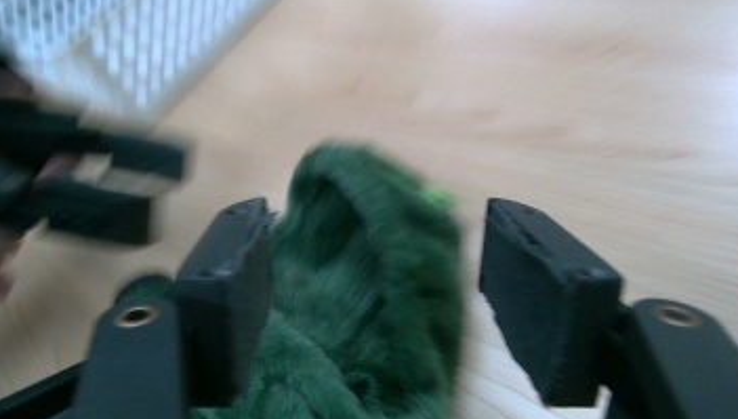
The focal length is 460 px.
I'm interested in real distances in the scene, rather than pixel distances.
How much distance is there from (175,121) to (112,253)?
0.110 m

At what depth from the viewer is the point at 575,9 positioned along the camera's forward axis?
0.873 ft

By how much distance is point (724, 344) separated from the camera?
64 mm

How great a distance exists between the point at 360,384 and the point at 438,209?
0.251 ft

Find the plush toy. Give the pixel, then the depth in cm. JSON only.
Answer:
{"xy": [358, 304], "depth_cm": 17.9}

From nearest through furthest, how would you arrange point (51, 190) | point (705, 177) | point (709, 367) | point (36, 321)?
point (709, 367) → point (51, 190) → point (705, 177) → point (36, 321)

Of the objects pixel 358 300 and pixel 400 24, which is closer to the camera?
pixel 358 300

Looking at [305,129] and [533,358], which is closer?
[533,358]

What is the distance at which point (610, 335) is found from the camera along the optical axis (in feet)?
0.238

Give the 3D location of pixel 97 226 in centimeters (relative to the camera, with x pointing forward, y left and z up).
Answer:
(15.7, 9.7, -0.6)

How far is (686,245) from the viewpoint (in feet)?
0.576

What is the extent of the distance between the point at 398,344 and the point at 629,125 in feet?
0.475

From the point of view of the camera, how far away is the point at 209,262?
73 millimetres

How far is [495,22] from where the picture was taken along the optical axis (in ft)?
0.923

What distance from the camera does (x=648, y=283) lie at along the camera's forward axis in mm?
171

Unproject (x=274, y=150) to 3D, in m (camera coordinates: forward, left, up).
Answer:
(0.273, 0.058, 0.036)

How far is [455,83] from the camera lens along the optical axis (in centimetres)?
26.1

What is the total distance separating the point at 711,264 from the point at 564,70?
0.390ft
